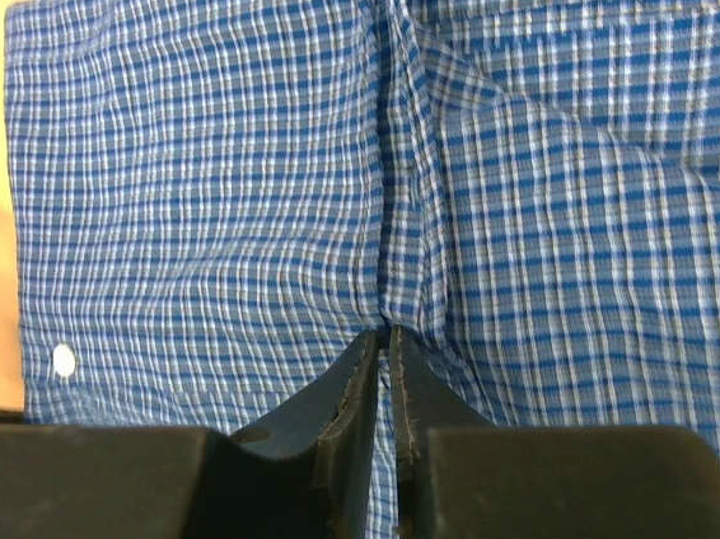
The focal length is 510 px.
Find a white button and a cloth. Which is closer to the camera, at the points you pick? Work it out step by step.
White button: pixel (64, 360), depth ≈ 23.5 cm
Cloth: pixel (540, 167), depth ≈ 14.5 cm
Depths: 14.5 < 23.5
Closer: cloth
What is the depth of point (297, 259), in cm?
17.1
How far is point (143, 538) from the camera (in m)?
0.03
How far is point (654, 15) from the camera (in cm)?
13.5
